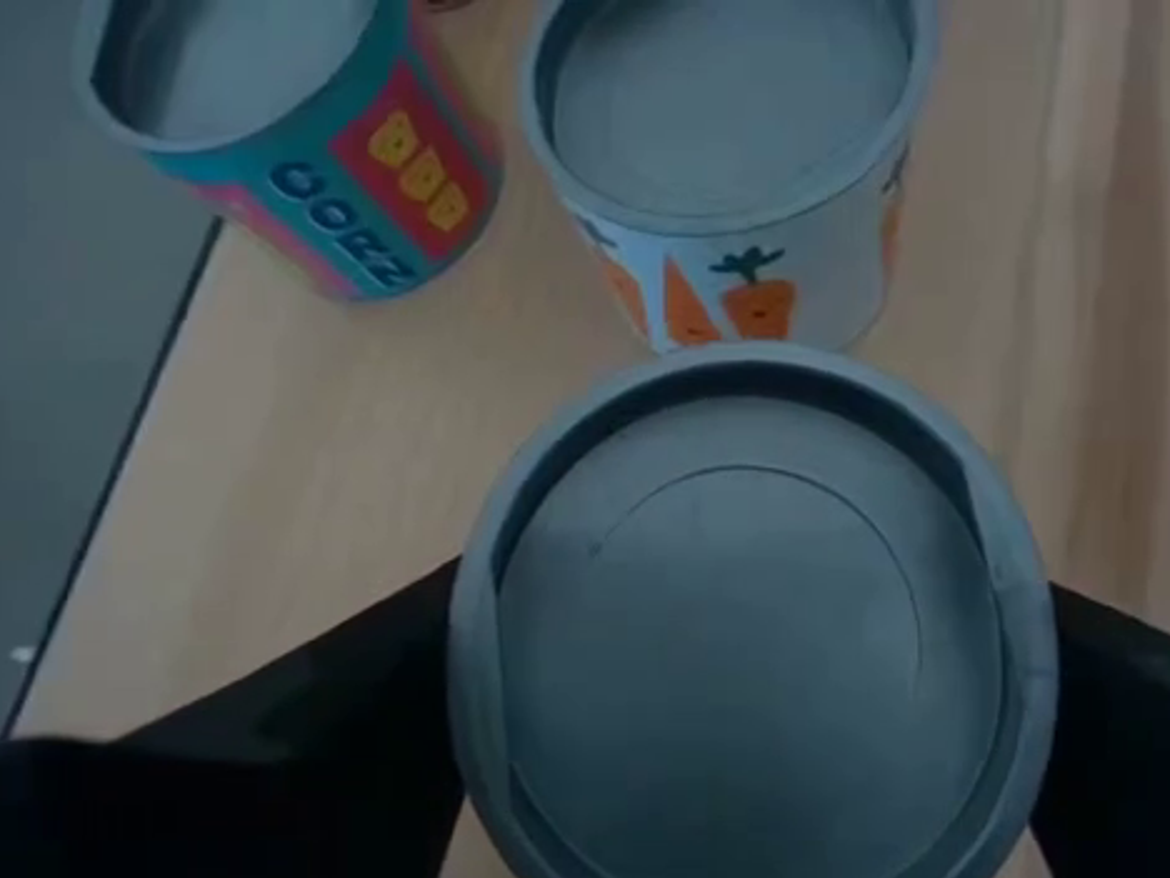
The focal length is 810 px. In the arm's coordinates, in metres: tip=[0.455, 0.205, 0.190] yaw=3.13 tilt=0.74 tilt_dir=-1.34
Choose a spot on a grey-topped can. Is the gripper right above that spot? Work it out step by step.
Grey-topped can: pixel (753, 629)
Going straight down, the gripper lands at: (747, 598)
Error right in the image ≈ 0.003 m
Error up in the image ≈ -0.007 m
Image right, in the arm's axes = (cos(yaw), sin(yaw)) = (cos(3.13), sin(3.13)) = (-1.000, 0.012)
Image up, in the arm's axes = (-sin(yaw), cos(yaw)) = (-0.012, -1.000)
Move = error right * image right + error up * image up = 0.003 * (-1.000, 0.012) + (-0.007) * (-0.012, -1.000) = (-0.003, 0.007) m
Goal = tip + move = (0.455, 0.205) + (-0.003, 0.007) = (0.452, 0.212) m
Distance to move = sqrt((-0.003)^2 + 0.007^2) = 0.008 m
Lined up (within 0.02 m)? 0.008 < 0.02, so yes
